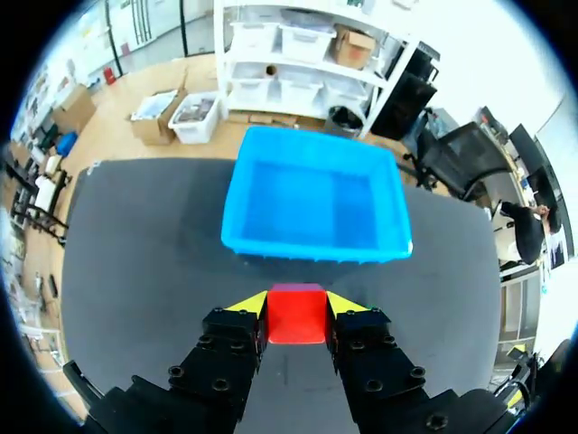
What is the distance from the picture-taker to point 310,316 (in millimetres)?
103

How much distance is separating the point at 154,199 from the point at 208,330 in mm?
279

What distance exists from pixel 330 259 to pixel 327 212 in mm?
72

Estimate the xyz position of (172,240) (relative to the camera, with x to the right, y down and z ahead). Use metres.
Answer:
(-0.180, 0.028, 0.233)

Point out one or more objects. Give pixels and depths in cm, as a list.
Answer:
- blue box (315, 203): 29.0 cm
- red cube (296, 315): 10.3 cm

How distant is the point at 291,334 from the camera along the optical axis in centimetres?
9.9

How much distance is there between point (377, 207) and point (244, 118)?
1353 mm

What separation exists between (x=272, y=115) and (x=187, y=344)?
57.44 inches

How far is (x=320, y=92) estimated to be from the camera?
115.0 cm

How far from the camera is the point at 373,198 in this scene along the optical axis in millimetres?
311

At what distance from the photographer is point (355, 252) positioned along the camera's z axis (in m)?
0.197

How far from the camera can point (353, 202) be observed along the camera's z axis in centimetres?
30.2

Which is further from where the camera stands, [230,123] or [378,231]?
[230,123]

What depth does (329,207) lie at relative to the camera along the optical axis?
0.959ft

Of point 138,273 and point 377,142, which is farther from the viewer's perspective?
point 377,142

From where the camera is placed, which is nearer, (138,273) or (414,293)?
(138,273)

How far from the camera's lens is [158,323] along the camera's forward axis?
183mm

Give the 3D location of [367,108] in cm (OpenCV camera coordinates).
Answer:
(56.0, -90.7, 125.9)
